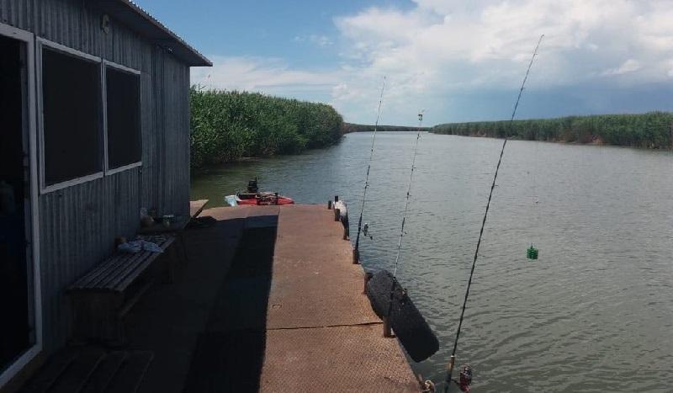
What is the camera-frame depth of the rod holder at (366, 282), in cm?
653.1
